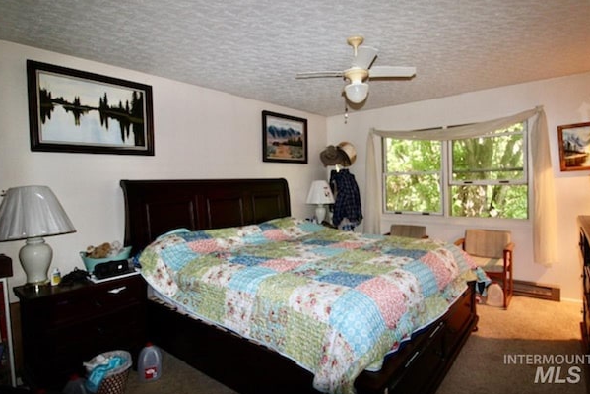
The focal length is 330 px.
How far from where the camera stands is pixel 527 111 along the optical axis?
365 cm

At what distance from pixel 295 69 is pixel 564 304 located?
148 inches

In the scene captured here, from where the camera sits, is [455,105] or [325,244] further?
[455,105]

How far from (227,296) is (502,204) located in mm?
3575

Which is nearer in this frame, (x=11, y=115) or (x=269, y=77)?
(x=11, y=115)

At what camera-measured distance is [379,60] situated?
290cm

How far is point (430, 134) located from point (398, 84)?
3.36 ft

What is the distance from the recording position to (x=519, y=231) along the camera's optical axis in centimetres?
386

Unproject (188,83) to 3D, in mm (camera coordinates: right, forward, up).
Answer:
(-1110, 3503, 1190)

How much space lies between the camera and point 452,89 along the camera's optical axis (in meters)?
3.89

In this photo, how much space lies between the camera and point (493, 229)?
3995mm

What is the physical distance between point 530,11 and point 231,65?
2258 millimetres

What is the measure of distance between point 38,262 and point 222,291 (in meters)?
1.30

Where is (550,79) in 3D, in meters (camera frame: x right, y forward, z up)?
(2.77, 3.54, 1.28)

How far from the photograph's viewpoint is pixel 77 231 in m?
2.77

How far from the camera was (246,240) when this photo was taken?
3.23 m

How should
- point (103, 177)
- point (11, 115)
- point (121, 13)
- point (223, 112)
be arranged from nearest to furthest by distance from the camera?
1. point (121, 13)
2. point (11, 115)
3. point (103, 177)
4. point (223, 112)

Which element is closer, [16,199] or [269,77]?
[16,199]

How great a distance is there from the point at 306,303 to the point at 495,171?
11.3 ft

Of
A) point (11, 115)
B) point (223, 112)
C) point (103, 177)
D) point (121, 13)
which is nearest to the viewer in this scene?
point (121, 13)

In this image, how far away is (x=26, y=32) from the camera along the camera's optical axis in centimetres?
232

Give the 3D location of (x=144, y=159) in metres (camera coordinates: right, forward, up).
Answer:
(-1.44, 3.21, 0.36)

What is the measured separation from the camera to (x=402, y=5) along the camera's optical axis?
2002 millimetres
